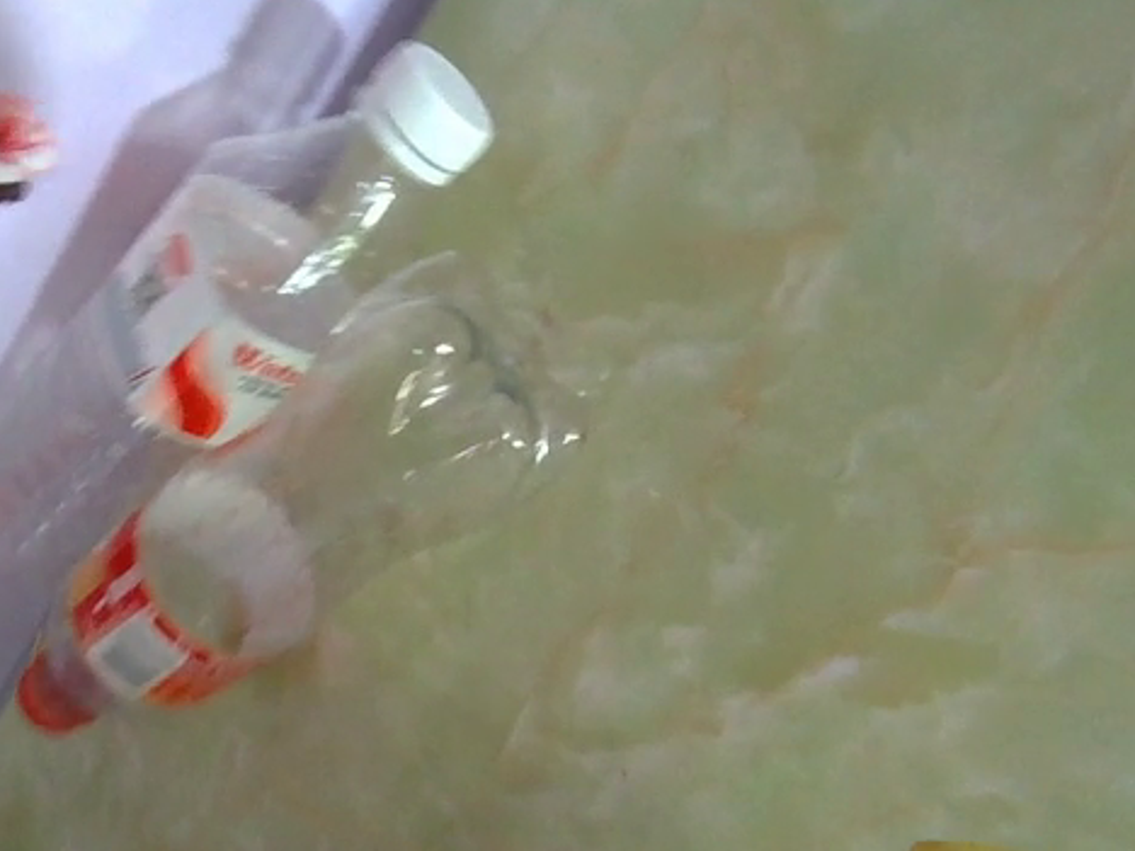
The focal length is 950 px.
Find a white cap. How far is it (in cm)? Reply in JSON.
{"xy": [425, 112], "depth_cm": 22.8}
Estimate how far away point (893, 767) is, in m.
0.197
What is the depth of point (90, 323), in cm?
29.1
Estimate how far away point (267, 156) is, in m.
0.249
